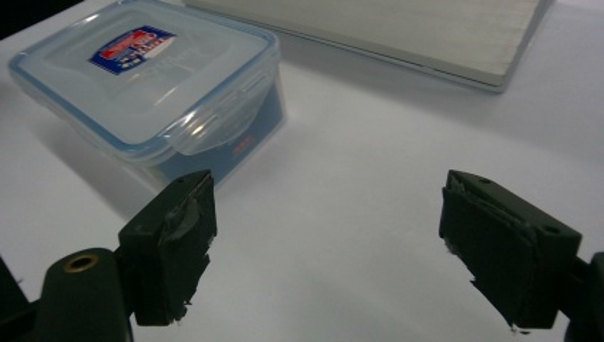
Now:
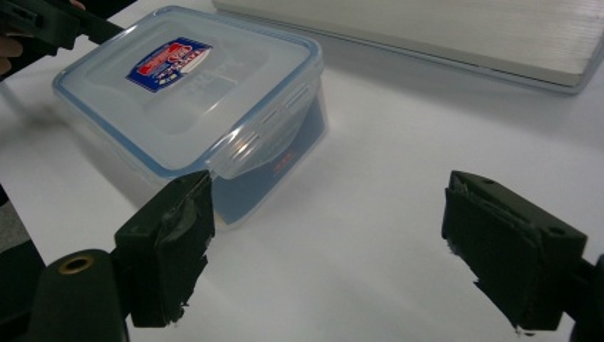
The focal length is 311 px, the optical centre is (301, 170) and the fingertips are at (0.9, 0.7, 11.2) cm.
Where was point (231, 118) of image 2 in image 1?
[192, 99]
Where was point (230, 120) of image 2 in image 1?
[190, 101]
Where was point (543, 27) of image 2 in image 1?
[476, 35]
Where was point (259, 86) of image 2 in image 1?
[219, 71]
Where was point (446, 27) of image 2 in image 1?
[396, 31]
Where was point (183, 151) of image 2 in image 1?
[143, 128]
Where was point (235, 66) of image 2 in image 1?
[197, 53]
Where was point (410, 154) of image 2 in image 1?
[362, 143]
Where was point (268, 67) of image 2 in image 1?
[228, 55]
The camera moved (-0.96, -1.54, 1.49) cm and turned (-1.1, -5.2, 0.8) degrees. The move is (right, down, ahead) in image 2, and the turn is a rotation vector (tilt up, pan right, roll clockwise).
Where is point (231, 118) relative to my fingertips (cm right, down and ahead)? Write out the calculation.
Same point in image 1: (192, 99)
Lens distortion: small
With the camera's turn undone = (192, 99) rotated by (1.1, 5.2, -0.8) degrees = (221, 96)
Parallax in y = 96 - 118 = -22 px
Pixels from centre = 96 - 170 = -74 px
Depth = (focal length × move down - pixels from centre × move ahead) / parallax = (311 × (-1.54) - (-74) × 1.49) / (-22) = (-478.94 - (-110.26)) / (-22) = -368.68 / (-22) = 16.8 cm
Right of the camera = (x - centre x) × depth / focal length = (231 - 301) × 16.8 / 311 = -3.8 cm
Down from the camera = (y - centre y) × depth / focal length = (118 - 170) × 16.8 / 311 = -2.8 cm
Offset = (right, down, depth) - fingertips = (-3.8, -2.8, 16.8) - (0.9, 0.7, 11.2) = (-4.7, -3.5, 5.6) cm
Between the fingers? no
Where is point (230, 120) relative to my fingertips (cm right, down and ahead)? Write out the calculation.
Same point in image 1: (190, 101)
Lens distortion: small
With the camera's turn undone = (190, 101) rotated by (1.1, 5.2, -0.8) degrees = (220, 98)
Parallax in y = 98 - 120 = -22 px
Pixels from centre = 98 - 170 = -72 px
Depth = (focal length × move down - pixels from centre × move ahead) / parallax = (311 × (-1.54) - (-72) × 1.49) / (-22) = (-478.94 - (-107.28)) / (-22) = -371.66 / (-22) = 16.9 cm
Right of the camera = (x - centre x) × depth / focal length = (230 - 301) × 16.9 / 311 = -3.9 cm
Down from the camera = (y - centre y) × depth / focal length = (120 - 170) × 16.9 / 311 = -2.7 cm
Offset = (right, down, depth) - fingertips = (-3.9, -2.7, 16.9) - (0.9, 0.7, 11.2) = (-4.8, -3.4, 5.7) cm
Between the fingers? no
